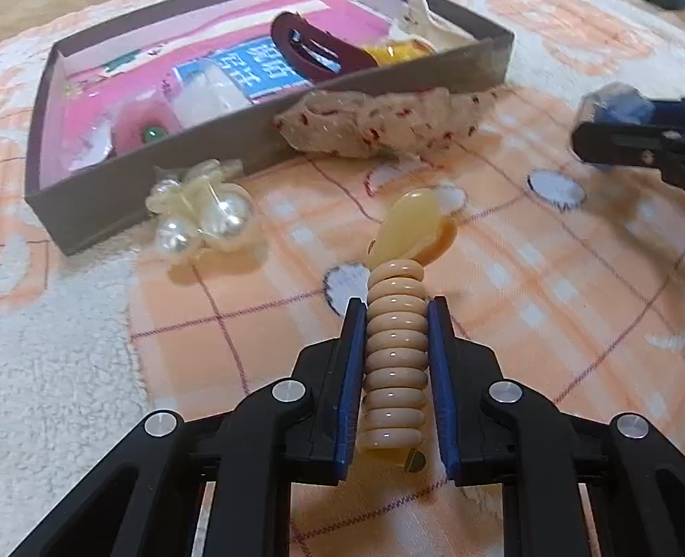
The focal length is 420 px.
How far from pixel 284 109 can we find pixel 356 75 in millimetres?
40

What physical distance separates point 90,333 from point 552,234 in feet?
0.649

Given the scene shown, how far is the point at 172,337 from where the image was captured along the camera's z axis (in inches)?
5.67

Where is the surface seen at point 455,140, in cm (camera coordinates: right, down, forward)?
(5.7, -7.0, 19.8)

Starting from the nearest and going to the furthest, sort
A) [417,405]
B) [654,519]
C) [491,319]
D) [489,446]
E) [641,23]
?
[654,519], [489,446], [417,405], [491,319], [641,23]

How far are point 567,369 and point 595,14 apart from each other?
46.7 centimetres

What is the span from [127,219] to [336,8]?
29.0 cm

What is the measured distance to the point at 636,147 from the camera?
0.125 metres

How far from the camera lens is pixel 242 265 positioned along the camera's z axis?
16.4cm

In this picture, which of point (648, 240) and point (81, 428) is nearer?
point (81, 428)

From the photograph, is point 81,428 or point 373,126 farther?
point 373,126

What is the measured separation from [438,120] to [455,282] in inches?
2.76

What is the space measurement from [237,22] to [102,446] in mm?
347

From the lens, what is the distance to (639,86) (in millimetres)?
245

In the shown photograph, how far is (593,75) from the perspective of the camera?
252 mm

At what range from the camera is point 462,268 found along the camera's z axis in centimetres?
15.8

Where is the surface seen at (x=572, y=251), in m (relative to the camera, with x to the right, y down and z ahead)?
(0.097, -0.009, 0.158)

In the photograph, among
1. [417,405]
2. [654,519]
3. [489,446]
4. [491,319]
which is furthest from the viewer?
[491,319]

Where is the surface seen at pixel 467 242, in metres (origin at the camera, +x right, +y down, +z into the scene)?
(0.051, -0.014, 0.167)

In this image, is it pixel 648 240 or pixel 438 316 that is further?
pixel 648 240

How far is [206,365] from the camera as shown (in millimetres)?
138

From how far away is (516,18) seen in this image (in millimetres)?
327

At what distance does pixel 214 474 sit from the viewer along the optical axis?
72 millimetres
